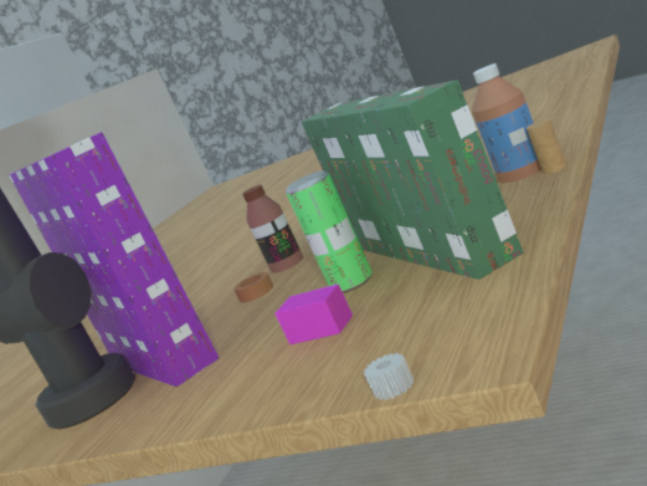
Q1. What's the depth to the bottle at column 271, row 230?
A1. Looking through the camera, the bottle at column 271, row 230 is about 106.9cm away.

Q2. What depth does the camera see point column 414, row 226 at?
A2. The z-distance from the camera to point column 414, row 226 is 82.8cm.

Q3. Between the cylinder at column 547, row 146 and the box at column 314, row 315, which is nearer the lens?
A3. Comparing how far the box at column 314, row 315 and the cylinder at column 547, row 146 are from the camera, the nearer is the box.

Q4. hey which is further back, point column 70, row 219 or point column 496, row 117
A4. Between point column 70, row 219 and point column 496, row 117, the one lying at greater depth is point column 496, row 117.

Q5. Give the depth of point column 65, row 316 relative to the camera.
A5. The estimated depth of point column 65, row 316 from the camera is 84.3cm.

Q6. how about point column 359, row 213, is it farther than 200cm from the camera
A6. nope

